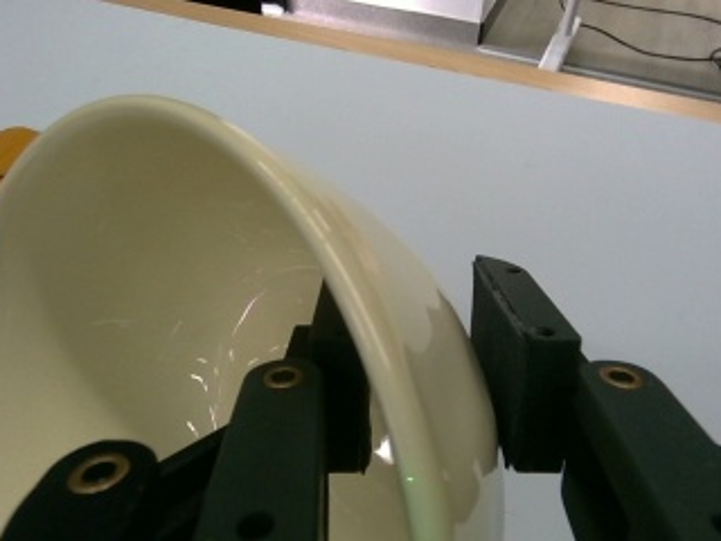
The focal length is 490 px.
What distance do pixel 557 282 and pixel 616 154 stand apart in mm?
121

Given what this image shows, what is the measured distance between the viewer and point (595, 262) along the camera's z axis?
0.25 metres

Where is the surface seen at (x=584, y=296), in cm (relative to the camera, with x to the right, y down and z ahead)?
(11.2, 1.3, 23.9)

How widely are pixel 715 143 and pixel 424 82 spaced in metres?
0.20

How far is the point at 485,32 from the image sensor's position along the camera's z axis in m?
1.82

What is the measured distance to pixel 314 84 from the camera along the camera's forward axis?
37.1cm

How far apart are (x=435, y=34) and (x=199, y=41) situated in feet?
5.32

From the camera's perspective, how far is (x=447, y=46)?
6.014 feet

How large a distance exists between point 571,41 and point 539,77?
1.54 metres

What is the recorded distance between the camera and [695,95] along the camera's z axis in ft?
5.15

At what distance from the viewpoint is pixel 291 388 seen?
0.07 metres

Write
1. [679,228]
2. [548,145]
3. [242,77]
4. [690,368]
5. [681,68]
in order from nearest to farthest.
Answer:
[690,368], [679,228], [548,145], [242,77], [681,68]

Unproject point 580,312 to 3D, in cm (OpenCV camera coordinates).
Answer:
(10.7, 2.0, 23.3)

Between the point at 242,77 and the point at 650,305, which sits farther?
the point at 242,77

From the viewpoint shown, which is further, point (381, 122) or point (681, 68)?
point (681, 68)

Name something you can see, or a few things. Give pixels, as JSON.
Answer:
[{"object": "bowl", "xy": [152, 314]}]

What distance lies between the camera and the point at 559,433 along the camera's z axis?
7.4 cm

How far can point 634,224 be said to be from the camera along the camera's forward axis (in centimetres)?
26.8
